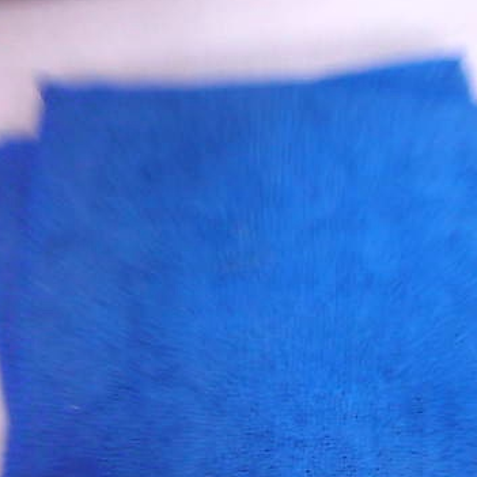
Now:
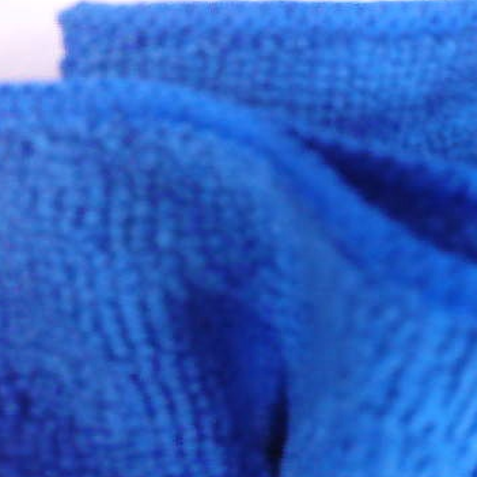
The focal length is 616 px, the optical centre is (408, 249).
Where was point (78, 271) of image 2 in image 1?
out of view
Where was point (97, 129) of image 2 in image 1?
out of view
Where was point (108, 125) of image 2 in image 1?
out of view
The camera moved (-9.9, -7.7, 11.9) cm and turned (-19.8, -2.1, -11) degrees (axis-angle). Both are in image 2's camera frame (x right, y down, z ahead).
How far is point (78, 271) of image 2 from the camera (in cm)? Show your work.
Same point in image 1: out of view, so can't triangulate
Estimated depth ≈ 6.6 cm
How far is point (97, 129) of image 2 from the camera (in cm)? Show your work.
Same point in image 1: out of view, so can't triangulate
Estimated depth ≈ 6.2 cm
